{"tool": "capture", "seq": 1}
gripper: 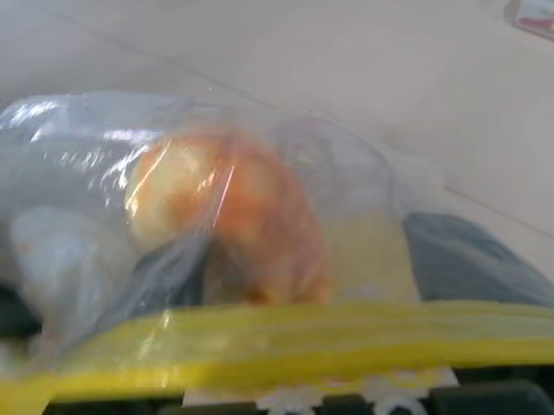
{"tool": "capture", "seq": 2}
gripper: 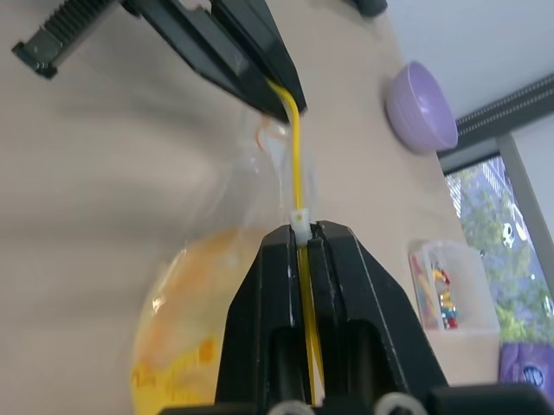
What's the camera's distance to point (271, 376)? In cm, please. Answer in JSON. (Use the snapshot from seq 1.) {"value_cm": 7.0}
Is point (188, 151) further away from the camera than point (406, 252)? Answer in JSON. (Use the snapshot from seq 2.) {"value": false}
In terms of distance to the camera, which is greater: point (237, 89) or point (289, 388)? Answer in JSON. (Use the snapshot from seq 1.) {"value": "point (237, 89)"}
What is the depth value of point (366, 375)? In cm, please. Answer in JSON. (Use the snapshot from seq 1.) {"value_cm": 6.9}
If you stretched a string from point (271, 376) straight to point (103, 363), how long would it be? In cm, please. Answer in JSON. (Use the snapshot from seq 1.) {"value_cm": 3.4}
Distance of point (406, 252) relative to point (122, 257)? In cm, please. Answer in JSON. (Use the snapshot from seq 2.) {"value_cm": 30.0}
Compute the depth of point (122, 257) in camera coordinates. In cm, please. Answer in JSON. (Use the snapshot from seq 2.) {"value_cm": 18.4}
